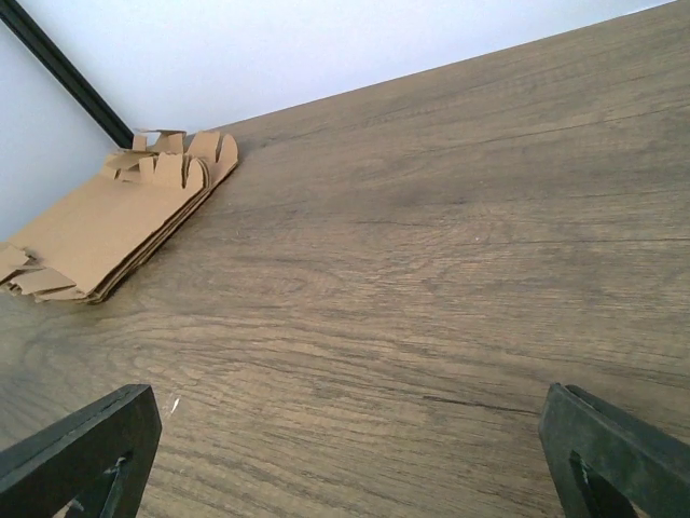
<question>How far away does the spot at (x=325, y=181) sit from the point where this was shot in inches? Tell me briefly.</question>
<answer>The spot at (x=325, y=181) sits about 17.0 inches away.</answer>
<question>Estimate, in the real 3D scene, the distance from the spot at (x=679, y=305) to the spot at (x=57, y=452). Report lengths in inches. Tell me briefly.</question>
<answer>9.9 inches or so.</answer>
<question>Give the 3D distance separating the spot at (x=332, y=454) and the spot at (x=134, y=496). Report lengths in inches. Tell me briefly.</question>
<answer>Around 6.2 inches, point to point.</answer>
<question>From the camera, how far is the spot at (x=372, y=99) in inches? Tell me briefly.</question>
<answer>20.2 inches, roughly.</answer>
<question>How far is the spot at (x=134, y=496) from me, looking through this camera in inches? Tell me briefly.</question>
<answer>It's 3.5 inches away.</answer>
